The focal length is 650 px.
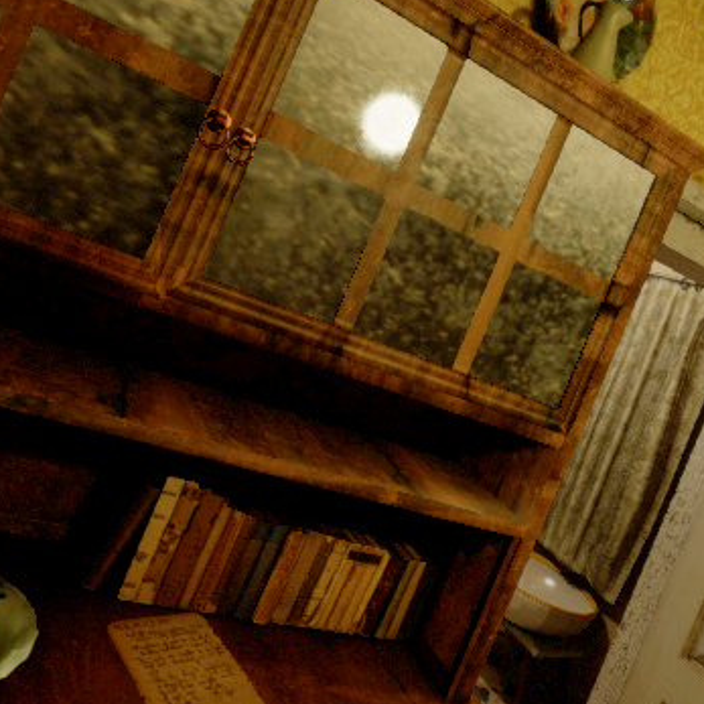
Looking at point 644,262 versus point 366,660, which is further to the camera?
point 366,660

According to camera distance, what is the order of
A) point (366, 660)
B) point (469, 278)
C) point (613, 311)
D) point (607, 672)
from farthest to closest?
point (607, 672)
point (366, 660)
point (613, 311)
point (469, 278)

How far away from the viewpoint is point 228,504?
1.35 metres

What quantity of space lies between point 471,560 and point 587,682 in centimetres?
261

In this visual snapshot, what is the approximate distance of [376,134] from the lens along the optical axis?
1042mm

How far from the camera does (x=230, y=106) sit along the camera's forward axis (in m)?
0.88

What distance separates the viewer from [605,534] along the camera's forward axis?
11.7 feet

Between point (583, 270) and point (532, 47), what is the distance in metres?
0.44

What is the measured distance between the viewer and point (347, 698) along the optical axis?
132cm

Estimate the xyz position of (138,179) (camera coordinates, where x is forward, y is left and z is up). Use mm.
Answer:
(882, 294, 243)

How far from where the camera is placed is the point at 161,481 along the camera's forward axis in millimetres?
1306

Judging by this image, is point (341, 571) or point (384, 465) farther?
point (341, 571)

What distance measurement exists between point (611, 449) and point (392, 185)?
3.06m

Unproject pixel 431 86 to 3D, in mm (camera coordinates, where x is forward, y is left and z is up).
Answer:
(1051, -136, 456)

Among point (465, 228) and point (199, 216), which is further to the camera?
point (465, 228)

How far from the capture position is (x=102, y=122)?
0.85 meters

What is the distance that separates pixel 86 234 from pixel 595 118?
920 mm

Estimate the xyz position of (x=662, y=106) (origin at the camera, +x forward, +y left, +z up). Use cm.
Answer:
(178, -90, 72)

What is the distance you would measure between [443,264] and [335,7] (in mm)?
470

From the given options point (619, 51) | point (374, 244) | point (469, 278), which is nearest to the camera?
point (374, 244)

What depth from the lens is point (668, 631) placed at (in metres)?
2.36

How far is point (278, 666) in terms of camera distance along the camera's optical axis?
52.0 inches

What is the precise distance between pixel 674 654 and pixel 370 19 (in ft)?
7.54
